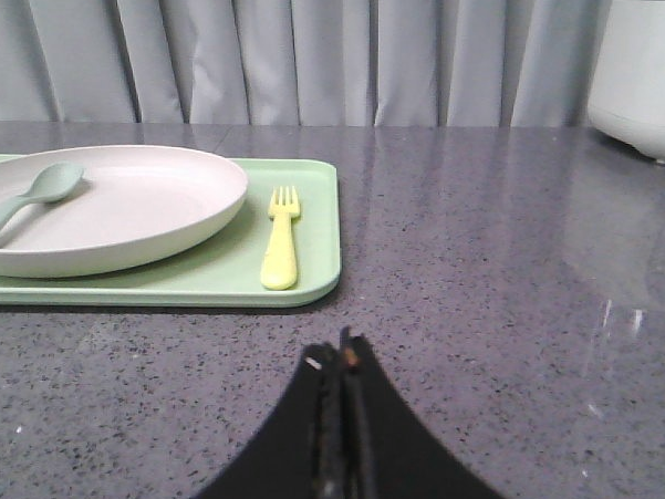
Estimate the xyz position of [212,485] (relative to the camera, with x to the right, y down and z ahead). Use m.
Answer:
(-0.015, 0.029, 0.068)

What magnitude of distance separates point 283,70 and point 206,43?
0.106 meters

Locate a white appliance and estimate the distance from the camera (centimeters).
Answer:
[645,64], 55.3 centimeters

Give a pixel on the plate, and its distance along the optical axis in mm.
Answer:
[133,204], 448 mm

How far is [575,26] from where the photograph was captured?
69.7 cm

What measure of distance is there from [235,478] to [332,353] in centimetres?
4.5

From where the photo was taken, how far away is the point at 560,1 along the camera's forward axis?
2.211 ft

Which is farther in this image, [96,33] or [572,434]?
[96,33]

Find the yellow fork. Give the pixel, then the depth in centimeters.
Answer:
[281, 238], 37.8 centimeters

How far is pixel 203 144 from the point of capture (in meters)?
0.639

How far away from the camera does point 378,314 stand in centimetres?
30.7

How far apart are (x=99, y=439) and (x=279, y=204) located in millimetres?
261

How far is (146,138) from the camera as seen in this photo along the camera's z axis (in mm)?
658

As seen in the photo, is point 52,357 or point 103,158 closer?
point 52,357

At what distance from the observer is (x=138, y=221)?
0.415 m

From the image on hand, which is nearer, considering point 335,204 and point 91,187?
point 335,204

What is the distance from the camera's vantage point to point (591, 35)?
699 mm

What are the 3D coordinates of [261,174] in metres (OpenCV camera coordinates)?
(-0.069, -0.074, 0.531)

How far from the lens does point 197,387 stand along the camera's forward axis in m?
0.250
